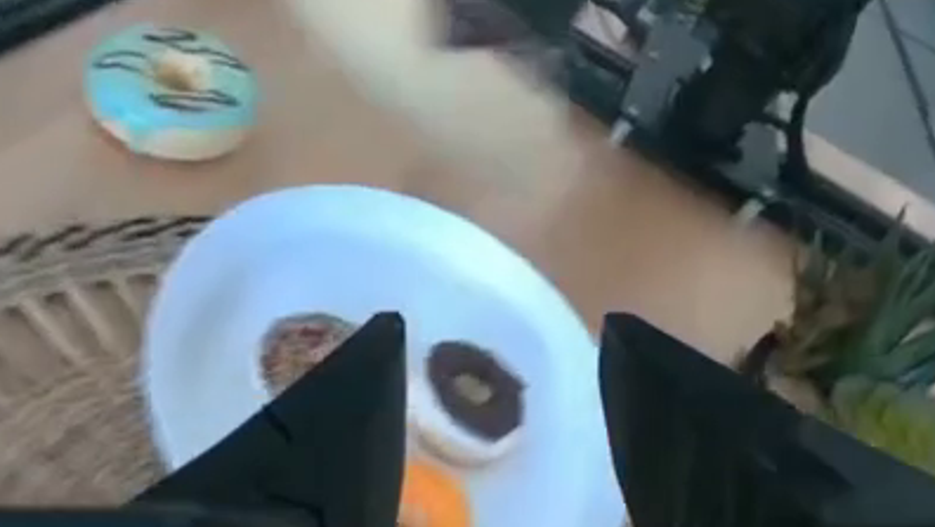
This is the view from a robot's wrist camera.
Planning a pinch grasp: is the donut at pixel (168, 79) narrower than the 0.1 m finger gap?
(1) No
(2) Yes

2

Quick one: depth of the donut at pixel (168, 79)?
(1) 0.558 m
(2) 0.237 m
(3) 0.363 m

3

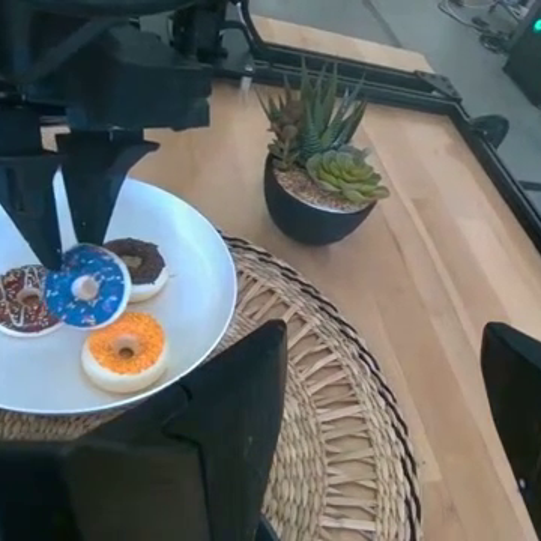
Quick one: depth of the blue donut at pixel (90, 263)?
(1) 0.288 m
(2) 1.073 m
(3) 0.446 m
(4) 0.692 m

1

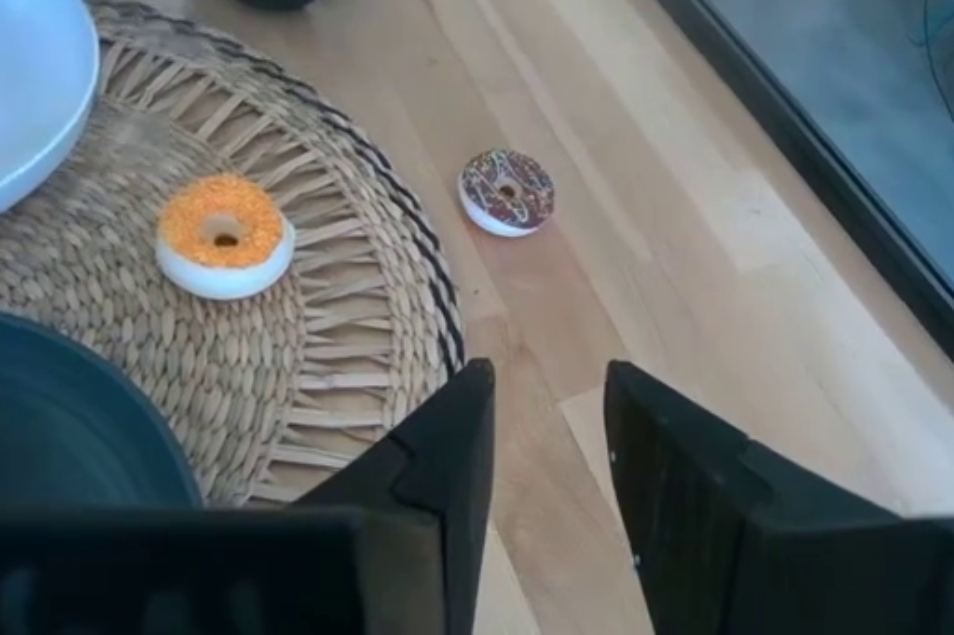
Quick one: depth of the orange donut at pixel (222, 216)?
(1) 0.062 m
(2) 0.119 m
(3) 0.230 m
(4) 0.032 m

3

